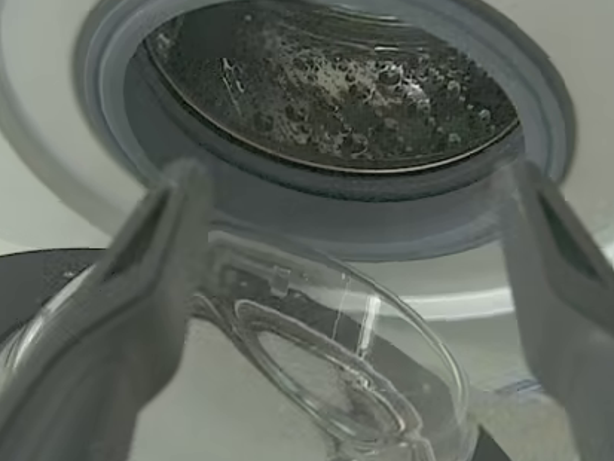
From the lens, the spot at pixel [76, 201] is about 59.6 centimetres away.
Of the spot at pixel [92, 198] and the spot at pixel [611, 69], the one nearer the lens is the spot at pixel [611, 69].
Of the spot at pixel [18, 61] and the spot at pixel [451, 205], the one farther from the camera is the spot at pixel [451, 205].
The spot at pixel [394, 185] sits 58.1 centimetres from the camera.
From the viewpoint of this photo, the spot at pixel [24, 229] is 64.4 centimetres away.
The distance from the spot at pixel [611, 69] to the spot at pixel [18, 61] is 35.7 centimetres.
